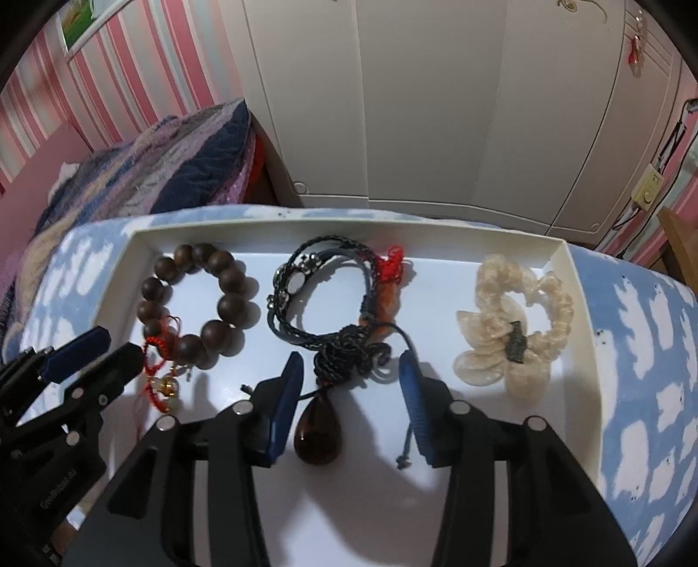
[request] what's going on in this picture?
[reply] a black gripper is held over a white tray with beaded and braided jewelry in it, on a blue and white patterned surface in a room with striped walls and pale cabinet doors.
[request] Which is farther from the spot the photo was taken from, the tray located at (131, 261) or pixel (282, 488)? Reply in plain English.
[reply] Comparing how far the tray located at (131, 261) and pixel (282, 488) are from the camera, the farther is the tray located at (131, 261).
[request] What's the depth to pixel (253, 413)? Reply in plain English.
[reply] Seen from the camera, pixel (253, 413) lies at a depth of 2.9 inches.
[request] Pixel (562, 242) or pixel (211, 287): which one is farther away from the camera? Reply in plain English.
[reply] Ranking pixel (562, 242) and pixel (211, 287) by depth, the farther comes out as pixel (211, 287).
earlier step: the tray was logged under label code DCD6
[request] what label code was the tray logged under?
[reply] it was logged under DCD6.
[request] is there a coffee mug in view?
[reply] no, there isn't one
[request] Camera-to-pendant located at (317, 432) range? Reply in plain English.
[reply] The distance from the camera to the pendant located at (317, 432) comes out to 4.6 inches.
